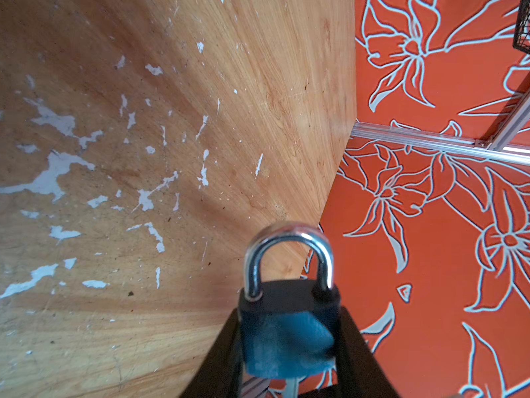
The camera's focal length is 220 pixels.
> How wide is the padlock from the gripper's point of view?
3.7 centimeters
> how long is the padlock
5.8 centimeters
